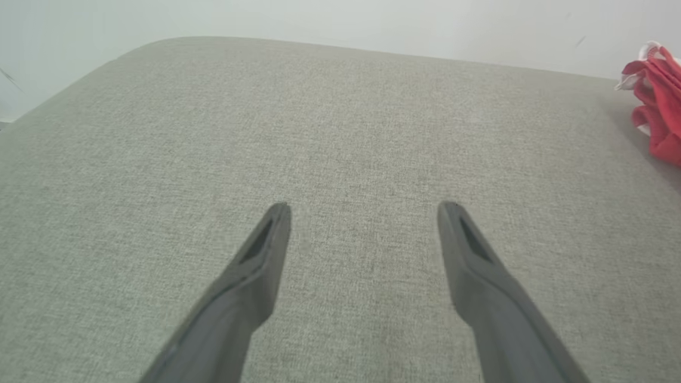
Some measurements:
The camera is separated from pixel [449, 337] by 0.161 m.
From where the picture was taken, pixel [417, 369] is about 0.153 m away.
From the lens, pixel [340, 279] is about 0.181 m away.
Pixel [667, 20] lies at a distance from pixel [224, 375] of about 0.733 m.
Along the camera's viewing axis, pixel [667, 20] is 0.505 m out.
From the viewpoint of this photo, pixel [263, 196] is 0.221 m away.
